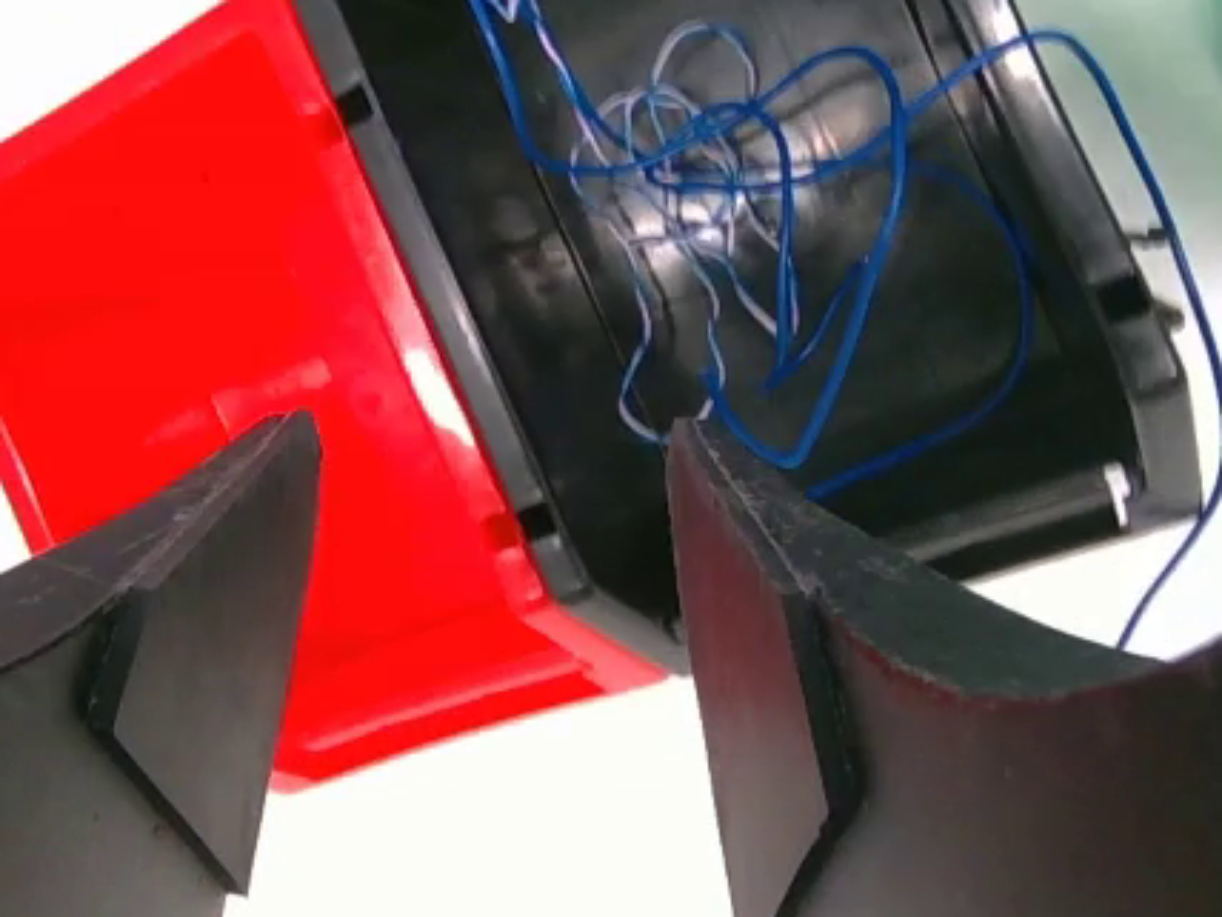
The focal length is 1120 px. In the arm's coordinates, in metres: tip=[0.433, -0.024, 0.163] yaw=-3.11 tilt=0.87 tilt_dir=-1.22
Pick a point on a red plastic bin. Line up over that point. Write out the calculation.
Red plastic bin: at (167, 269)
Where the gripper would land: (706, 333)
Gap right in the image ≈ -0.144 m
Gap up in the image ≈ 0.017 m
Image right, in the arm's axes = (cos(yaw), sin(yaw)) = (cos(-3.11), sin(-3.11)) = (-1.000, -0.032)
Image up, in the arm's axes = (-sin(yaw), cos(yaw)) = (0.032, -1.000)
Move = gap right * image right + gap up * image up = -0.144 * (-1.000, -0.032) + 0.017 * (0.032, -1.000) = (0.145, -0.012) m
Goal = tip + move = (0.433, -0.024) + (0.145, -0.012) = (0.578, -0.036) m
Distance to move = sqrt(0.145^2 + (-0.012)^2) = 0.145 m
Already lined up (within 0.02 m)? 0.145 >= 0.02, so no
